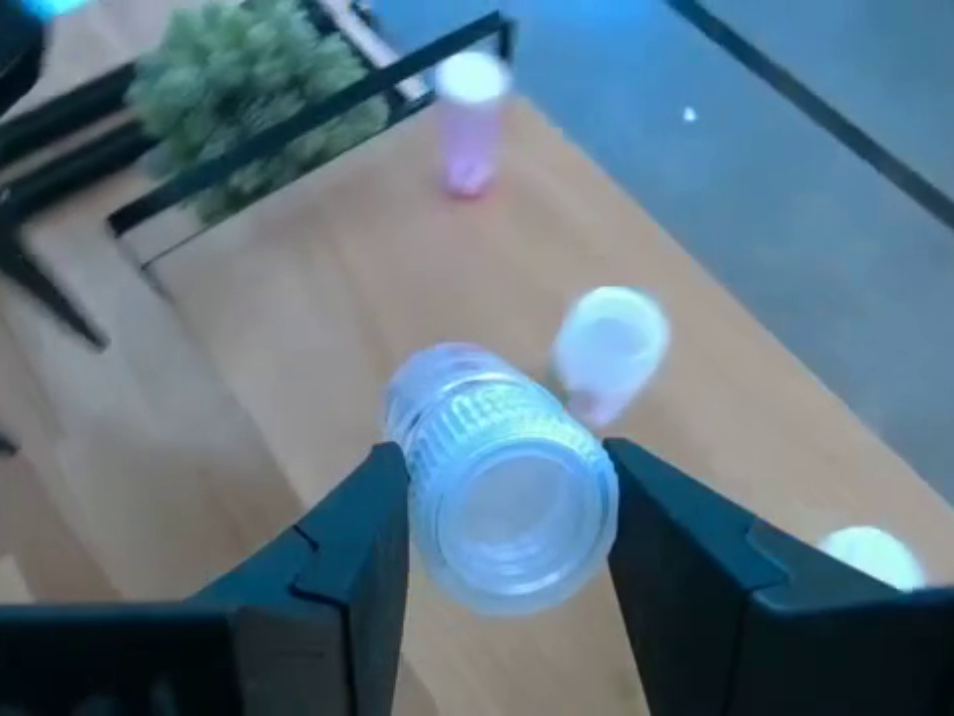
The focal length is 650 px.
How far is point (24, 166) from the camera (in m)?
0.464
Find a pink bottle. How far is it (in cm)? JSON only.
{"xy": [472, 76], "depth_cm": 25.2}
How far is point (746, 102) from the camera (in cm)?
161.5
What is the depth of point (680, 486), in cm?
8.6
